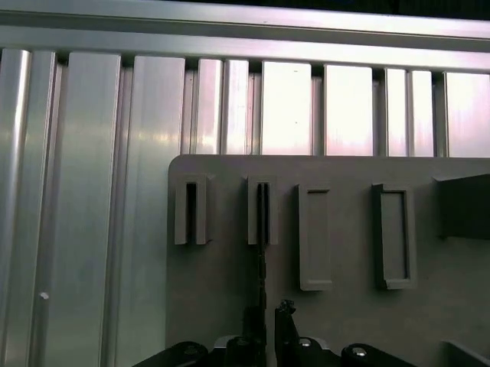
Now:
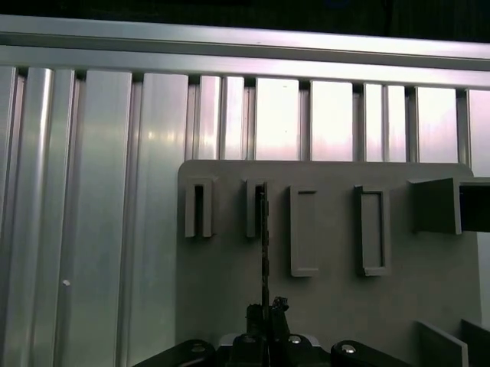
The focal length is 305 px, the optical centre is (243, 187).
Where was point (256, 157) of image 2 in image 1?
[263, 152]
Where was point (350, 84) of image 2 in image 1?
[369, 69]
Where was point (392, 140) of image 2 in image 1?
[417, 132]
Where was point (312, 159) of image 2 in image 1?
[327, 154]
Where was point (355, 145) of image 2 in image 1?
[376, 138]
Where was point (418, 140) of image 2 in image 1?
[447, 133]
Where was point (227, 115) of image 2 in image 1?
[229, 104]
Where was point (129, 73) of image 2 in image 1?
[118, 56]
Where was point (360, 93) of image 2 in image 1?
[380, 80]
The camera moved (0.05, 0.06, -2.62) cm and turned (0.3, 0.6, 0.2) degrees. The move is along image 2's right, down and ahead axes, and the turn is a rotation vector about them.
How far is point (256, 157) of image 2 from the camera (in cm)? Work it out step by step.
In image 1: (263, 152)
Lens distortion: small
Without the rotation = (263, 152) rotated by (-0.3, -0.6, -0.2) degrees = (260, 154)
Shift in x = 260 - 256 = 4 px, too small to triangulate
Depth by eye ≈ 21.2 cm
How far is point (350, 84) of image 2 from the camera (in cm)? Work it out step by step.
In image 1: (369, 69)
Lens distortion: small
Without the rotation = (369, 69) rotated by (-0.3, -0.6, -0.2) degrees = (365, 71)
Shift in x = 365 - 350 = 15 px
Pixels from centre = 365 - 243 = 122 px
Depth = (focal length × move right - pixels from centre × move ahead) / shift = (305 × 0.05 - 122 × (-2.62)) / 15 = (15.25 - (-319.64)) / 15 = 334.89 / 15 = 22.3 cm
